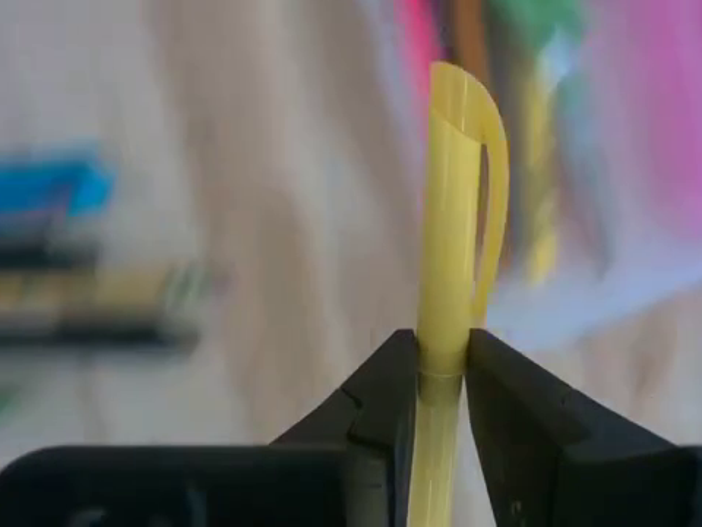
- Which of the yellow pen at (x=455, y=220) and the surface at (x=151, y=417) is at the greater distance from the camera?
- The surface at (x=151, y=417).
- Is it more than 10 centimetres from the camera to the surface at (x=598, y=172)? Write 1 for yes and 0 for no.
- 1
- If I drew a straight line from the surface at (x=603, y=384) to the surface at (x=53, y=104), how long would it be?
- 24.9 centimetres.
